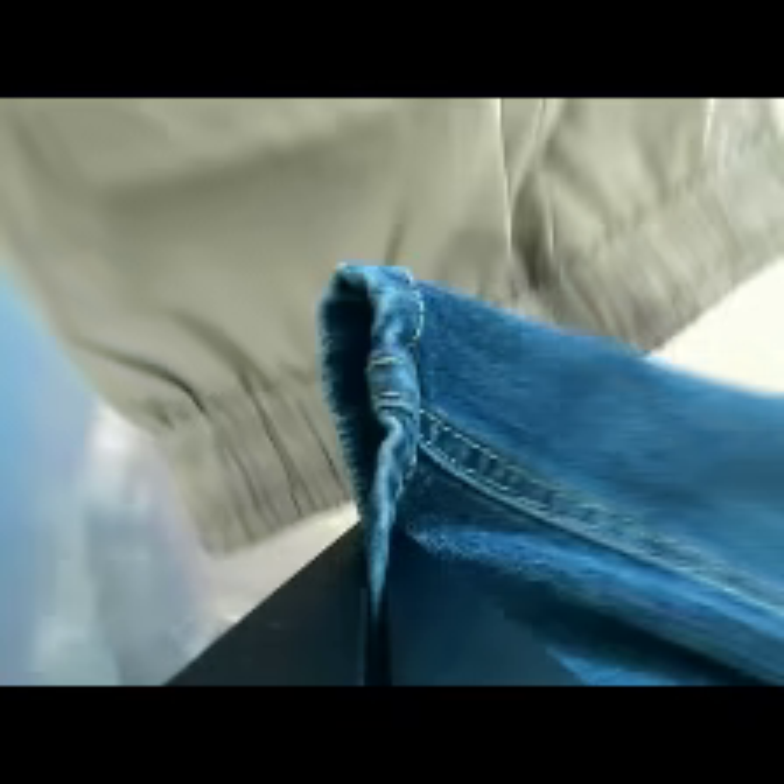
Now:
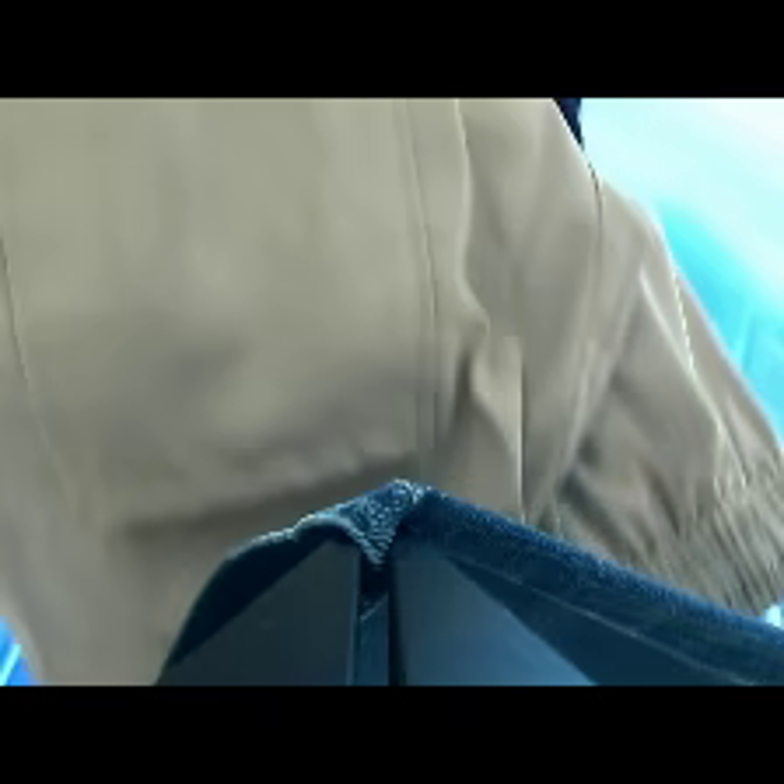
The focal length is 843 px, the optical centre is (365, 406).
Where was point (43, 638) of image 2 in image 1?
[56, 317]
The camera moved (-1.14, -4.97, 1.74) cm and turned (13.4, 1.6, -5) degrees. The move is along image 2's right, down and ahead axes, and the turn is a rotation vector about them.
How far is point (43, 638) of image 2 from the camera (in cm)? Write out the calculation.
Same point in image 1: (56, 317)
Lens distortion: small
Without the rotation = (56, 317) rotated by (-13.4, -1.6, 5) degrees = (30, 487)
Parallax in y = 487 - 638 = -151 px
Pixels from centre = 487 - 406 = 81 px
Depth = (focal length · move down - pixels from centre · move ahead) / parallax = (843 · (-4.97) - 81 · 1.74) / (-151) = (-4189.71 - 140.94) / (-151) = -4330.65 / (-151) = 28.7 cm
